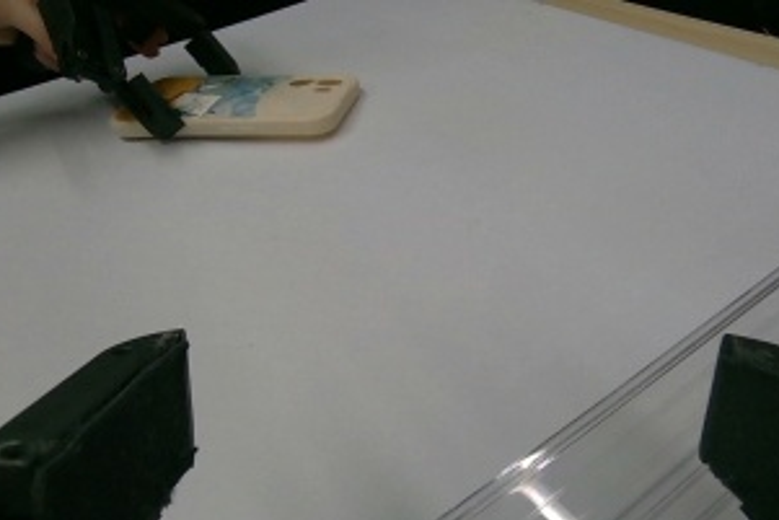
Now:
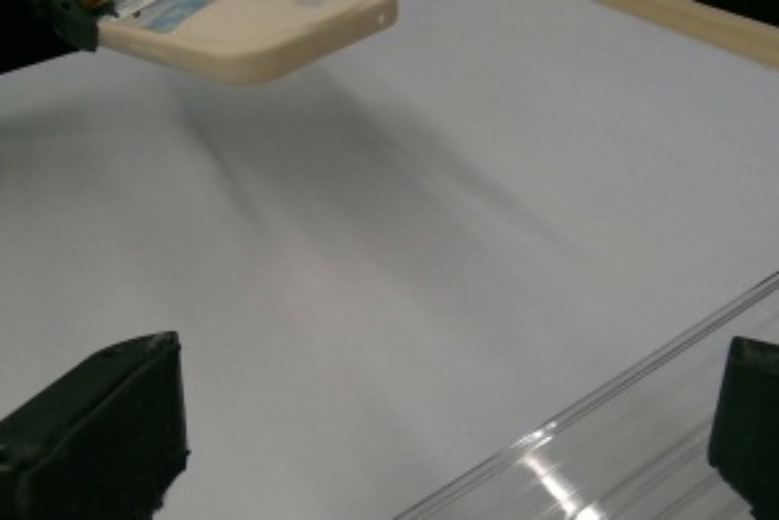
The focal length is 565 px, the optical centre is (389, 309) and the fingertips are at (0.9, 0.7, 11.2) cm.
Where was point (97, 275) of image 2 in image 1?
[95, 282]
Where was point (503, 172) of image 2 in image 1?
[505, 173]
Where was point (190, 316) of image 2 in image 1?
[193, 322]
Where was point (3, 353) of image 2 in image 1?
[2, 363]
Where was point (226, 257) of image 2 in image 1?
[233, 262]
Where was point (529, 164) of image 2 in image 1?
[531, 164]
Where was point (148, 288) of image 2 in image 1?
[151, 294]
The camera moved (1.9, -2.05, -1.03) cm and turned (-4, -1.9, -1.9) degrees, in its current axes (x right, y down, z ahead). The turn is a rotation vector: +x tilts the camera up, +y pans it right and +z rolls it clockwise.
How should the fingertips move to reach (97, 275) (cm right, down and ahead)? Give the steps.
In image 1: (95, 282)
Lens distortion: small
Corrected for the turn = (95, 282) rotated by (4, 1.9, 1.9) degrees = (118, 234)
Shift in y = 234 - 275 = -41 px
Pixels from centre = 234 - 309 = -75 px
Depth = (focal length * move down - pixels from centre * move ahead) / shift = (565 * (-2.05) - (-75) * (-1.03)) / (-41) = (-1158.25 - 77.25) / (-41) = -1235.5 / (-41) = 30.1 cm
Right of the camera: about -15.7 cm
Down from the camera: about -1.9 cm
Offset = (right, down, depth) - fingertips = (-15.7, -1.9, 30.1) - (0.9, 0.7, 11.2) = (-16.6, -2.6, 18.9) cm
Would closing now pinch that exact spot? no
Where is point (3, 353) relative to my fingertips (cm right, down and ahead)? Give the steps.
In image 1: (2, 363)
Lens distortion: small
Corrected for the turn = (2, 363) rotated by (4, 1.9, 1.9) degrees = (29, 310)
Shift in y = 310 - 353 = -43 px
Pixels from centre = 310 - 309 = 1 px
Depth = (focal length * move down - pixels from centre * move ahead) / shift = (565 * (-2.05) - 1 * (-1.03)) / (-43) = (-1158.25 - (-1.03)) / (-43) = -1157.22 / (-43) = 26.9 cm
Right of the camera: about -18.6 cm
Down from the camera: about 2.1 cm
Offset = (right, down, depth) - fingertips = (-18.6, 2.1, 26.9) - (0.9, 0.7, 11.2) = (-19.5, 1.4, 15.7) cm
Would closing now pinch that exact spot? no
